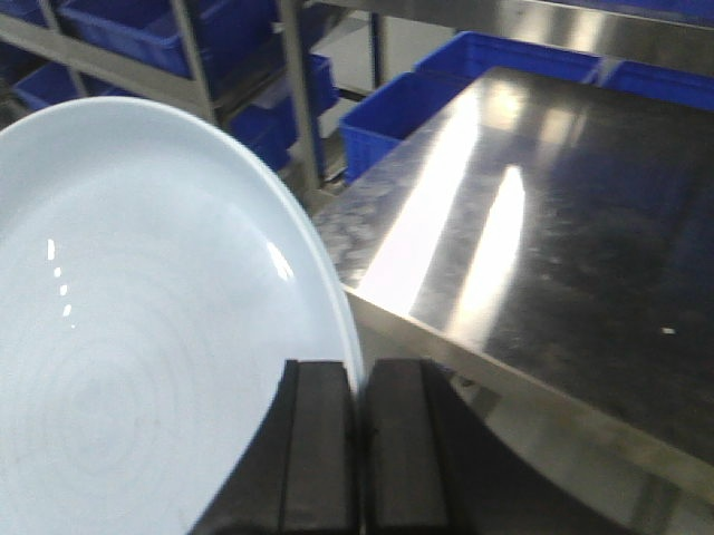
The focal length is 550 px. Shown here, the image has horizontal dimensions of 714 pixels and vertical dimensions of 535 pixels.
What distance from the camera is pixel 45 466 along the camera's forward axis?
0.18m

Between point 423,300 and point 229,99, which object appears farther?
point 229,99

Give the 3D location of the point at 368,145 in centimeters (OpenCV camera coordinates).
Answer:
(3.2, -26.6, 140.3)

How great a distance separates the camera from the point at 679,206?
0.56m

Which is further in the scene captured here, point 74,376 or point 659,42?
point 659,42

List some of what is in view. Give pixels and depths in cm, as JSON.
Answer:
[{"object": "white plate", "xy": [144, 334], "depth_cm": 18.1}, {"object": "steel bench", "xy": [537, 224], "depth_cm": 55.2}]

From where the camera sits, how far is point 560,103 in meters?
0.75

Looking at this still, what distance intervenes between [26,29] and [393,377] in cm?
247.6

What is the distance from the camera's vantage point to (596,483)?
51.40 inches

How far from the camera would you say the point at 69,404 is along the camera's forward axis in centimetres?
18.3

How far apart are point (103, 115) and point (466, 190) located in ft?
1.54

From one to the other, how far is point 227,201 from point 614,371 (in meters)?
0.35

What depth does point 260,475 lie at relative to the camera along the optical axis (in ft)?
0.26

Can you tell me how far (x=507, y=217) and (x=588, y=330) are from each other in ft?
0.51

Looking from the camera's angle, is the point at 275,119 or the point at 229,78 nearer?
the point at 229,78

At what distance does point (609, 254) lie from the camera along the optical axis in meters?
0.52

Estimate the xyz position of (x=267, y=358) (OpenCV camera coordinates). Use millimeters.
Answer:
(-28, 34, 172)

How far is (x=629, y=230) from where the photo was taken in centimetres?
54.0
